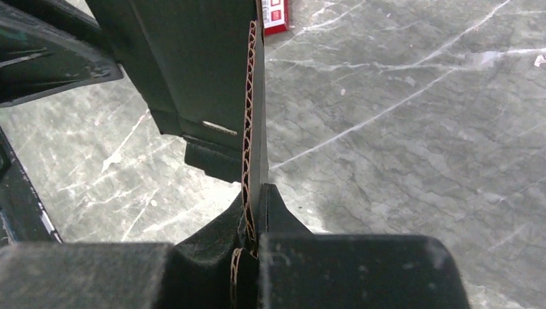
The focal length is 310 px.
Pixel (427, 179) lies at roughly 23.9 cm from the camera.
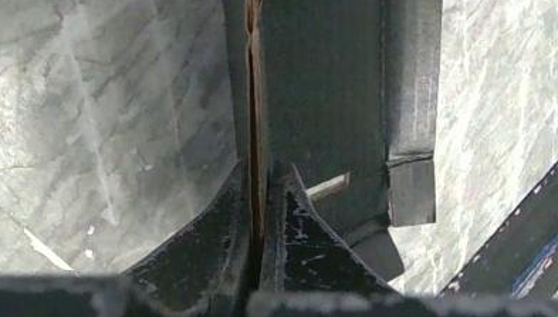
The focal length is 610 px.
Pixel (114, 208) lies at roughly 22.0 cm from the camera.
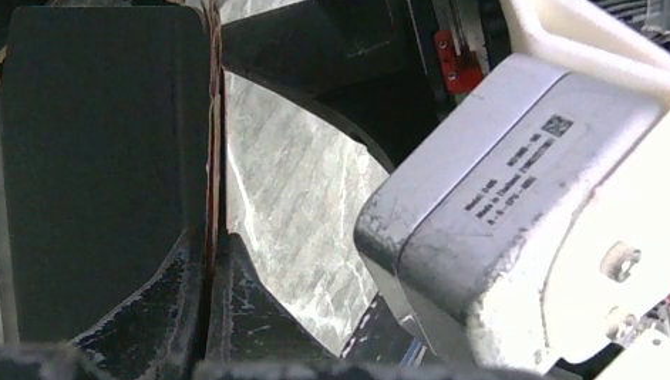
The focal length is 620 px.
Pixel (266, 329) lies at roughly 8.7 cm from the camera.
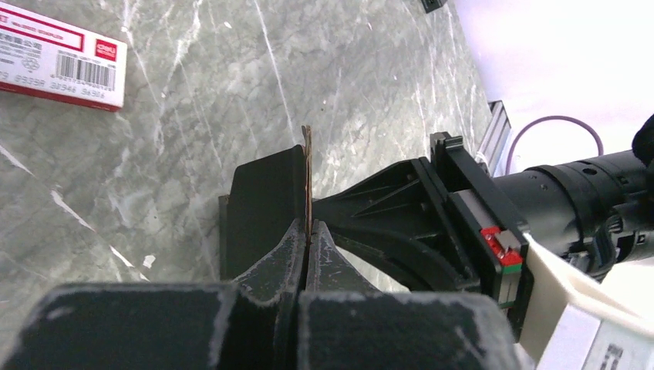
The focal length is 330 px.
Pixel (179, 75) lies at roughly 22.4 cm from the camera.
